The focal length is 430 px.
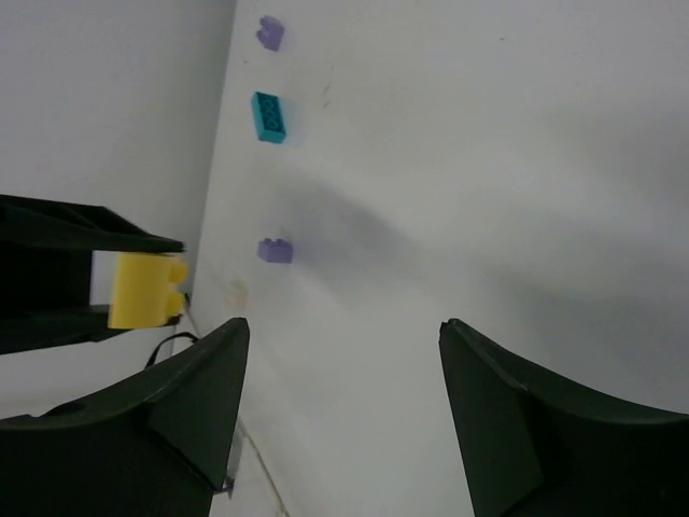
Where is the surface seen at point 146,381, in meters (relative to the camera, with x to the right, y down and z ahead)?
(-0.043, 0.025, 0.089)

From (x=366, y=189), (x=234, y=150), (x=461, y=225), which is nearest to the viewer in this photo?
(x=461, y=225)

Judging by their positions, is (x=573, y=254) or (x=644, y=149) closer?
(x=644, y=149)

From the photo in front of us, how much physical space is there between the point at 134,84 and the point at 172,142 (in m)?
0.115

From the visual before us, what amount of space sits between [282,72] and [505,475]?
1.822ft

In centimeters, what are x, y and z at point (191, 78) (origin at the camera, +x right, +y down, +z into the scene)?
(-29.5, -33.9, 76.9)

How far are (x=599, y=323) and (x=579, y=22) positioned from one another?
17.0 centimetres

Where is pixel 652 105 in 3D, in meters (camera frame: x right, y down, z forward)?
(0.149, -0.079, 0.207)

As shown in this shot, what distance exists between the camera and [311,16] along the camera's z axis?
487 mm

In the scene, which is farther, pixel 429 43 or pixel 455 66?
pixel 429 43

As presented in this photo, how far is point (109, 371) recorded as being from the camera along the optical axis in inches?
36.28

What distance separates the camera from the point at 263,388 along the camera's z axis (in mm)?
574

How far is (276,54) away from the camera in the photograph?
1.843ft

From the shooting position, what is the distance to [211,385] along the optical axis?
0.350 feet

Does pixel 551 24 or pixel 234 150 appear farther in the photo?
pixel 234 150

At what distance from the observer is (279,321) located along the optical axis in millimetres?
537

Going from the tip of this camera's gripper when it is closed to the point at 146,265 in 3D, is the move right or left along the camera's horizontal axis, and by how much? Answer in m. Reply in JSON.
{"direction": "left", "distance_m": 0.084}

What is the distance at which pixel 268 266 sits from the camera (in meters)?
0.565

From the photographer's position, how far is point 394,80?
0.366m

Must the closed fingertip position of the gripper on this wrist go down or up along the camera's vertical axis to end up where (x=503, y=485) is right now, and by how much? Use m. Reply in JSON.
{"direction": "down", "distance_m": 0.027}

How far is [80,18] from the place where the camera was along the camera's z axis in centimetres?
65.7

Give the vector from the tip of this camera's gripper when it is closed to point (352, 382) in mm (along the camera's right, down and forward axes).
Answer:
(3, 93, 258)

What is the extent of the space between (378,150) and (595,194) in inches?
7.84

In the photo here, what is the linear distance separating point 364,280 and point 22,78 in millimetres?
657

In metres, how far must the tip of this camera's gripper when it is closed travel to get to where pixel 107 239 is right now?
0.140

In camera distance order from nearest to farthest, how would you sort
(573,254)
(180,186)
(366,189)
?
(573,254)
(366,189)
(180,186)

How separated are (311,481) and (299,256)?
0.252 metres
